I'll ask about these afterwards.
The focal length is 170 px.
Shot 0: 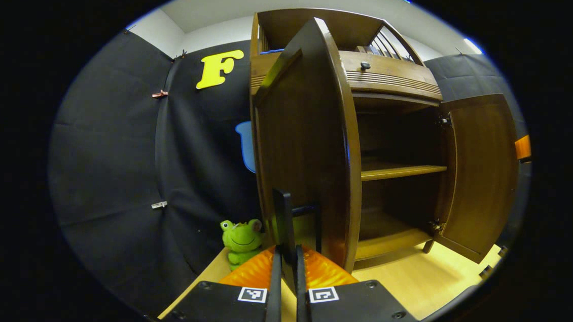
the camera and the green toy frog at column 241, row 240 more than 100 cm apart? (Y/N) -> N
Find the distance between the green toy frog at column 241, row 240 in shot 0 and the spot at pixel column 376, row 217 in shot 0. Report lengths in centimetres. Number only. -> 57.2
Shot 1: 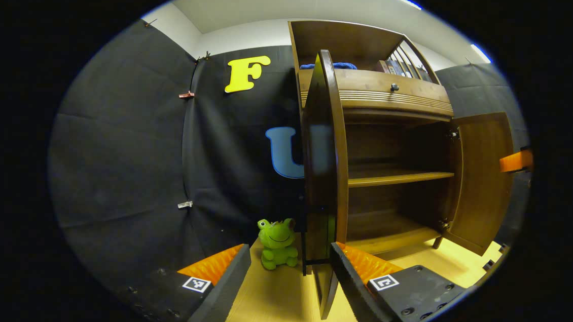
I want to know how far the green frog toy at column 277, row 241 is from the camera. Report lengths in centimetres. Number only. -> 50.6
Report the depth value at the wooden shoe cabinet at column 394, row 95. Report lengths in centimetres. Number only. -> 36.7
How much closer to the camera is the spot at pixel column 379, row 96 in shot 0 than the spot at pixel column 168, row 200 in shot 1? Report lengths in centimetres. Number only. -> 29.3
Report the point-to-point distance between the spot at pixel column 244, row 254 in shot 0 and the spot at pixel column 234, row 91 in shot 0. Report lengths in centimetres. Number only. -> 84.8
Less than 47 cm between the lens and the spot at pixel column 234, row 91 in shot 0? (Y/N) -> N
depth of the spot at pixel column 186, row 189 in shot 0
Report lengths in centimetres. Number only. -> 75.6
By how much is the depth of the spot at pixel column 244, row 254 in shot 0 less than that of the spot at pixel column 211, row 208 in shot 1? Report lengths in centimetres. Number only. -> 37.9
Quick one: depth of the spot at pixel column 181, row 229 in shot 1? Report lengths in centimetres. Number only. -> 65.1
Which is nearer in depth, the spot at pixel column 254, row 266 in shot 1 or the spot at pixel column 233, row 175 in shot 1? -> spot at pixel column 254, row 266 in shot 1
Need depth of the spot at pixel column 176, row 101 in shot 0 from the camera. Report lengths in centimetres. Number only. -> 72.5
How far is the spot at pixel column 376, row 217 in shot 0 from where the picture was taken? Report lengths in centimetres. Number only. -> 60.4
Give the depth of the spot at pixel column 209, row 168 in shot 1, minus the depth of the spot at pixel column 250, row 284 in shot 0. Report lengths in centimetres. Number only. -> 77.5
